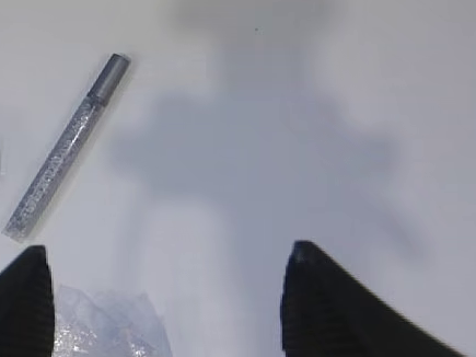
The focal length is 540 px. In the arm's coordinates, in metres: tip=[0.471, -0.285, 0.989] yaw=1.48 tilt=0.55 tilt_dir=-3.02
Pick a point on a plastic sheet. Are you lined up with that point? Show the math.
Plastic sheet: at (107, 353)
Going straight down, the gripper lands at: (201, 226)
Gap right in the picture ≈ -0.056 m
Gap up in the picture ≈ -0.071 m
Picture right, in the arm's axes = (cos(yaw), sin(yaw)) = (cos(1.48), sin(1.48)) = (0.091, 0.996)
Picture up, in the arm's axes = (-sin(yaw), cos(yaw)) = (-0.996, 0.091)
Move = gap right * picture right + gap up * picture up = -0.056 * (0.091, 0.996) + (-0.071) * (-0.996, 0.091) = (0.066, -0.062) m
Goal = tip + move = (0.471, -0.285) + (0.066, -0.062) = (0.537, -0.347) m
Distance to move = sqrt(0.066^2 + (-0.062)^2) = 0.091 m
Lined up (within 0.02 m)? 0.091 >= 0.02, so no
